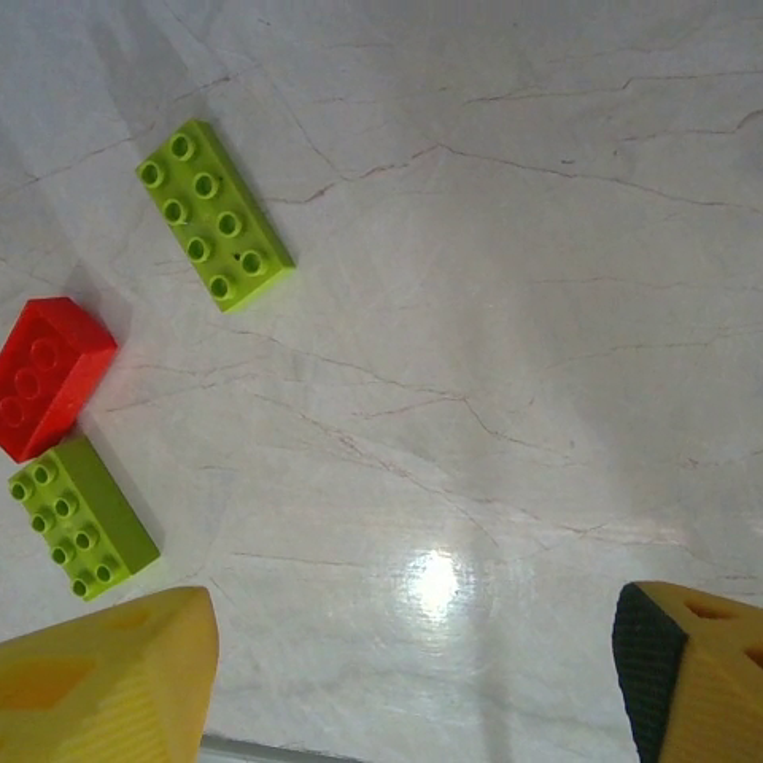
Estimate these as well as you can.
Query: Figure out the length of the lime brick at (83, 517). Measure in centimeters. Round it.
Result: 6 centimeters
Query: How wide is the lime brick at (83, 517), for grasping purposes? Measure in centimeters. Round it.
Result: 4 centimeters
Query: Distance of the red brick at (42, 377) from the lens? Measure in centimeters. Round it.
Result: 25 centimeters
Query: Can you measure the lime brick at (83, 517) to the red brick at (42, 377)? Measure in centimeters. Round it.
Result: 6 centimeters
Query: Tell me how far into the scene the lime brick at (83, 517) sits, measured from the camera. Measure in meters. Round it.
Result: 0.26 meters
